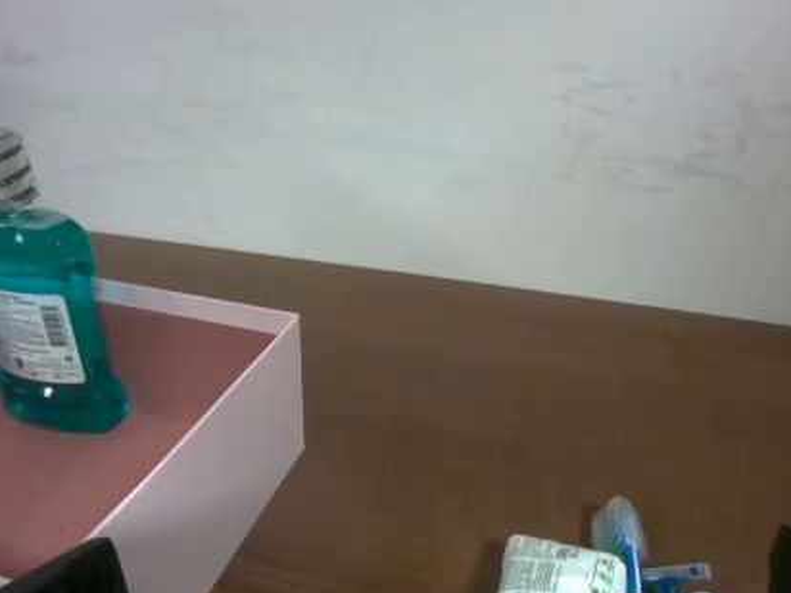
**If a hook dragged the teal bottle seen at x=16, y=242 horizontally until it lined up with the picture's centre, would it move left or right?
(A) right (B) left**
(A)

**To close the horizontal gap between the teal bottle seen at x=16, y=242 and the gripper by moving only the teal bottle seen at x=16, y=242, should it be shifted left or right?
(A) left (B) right**
(B)

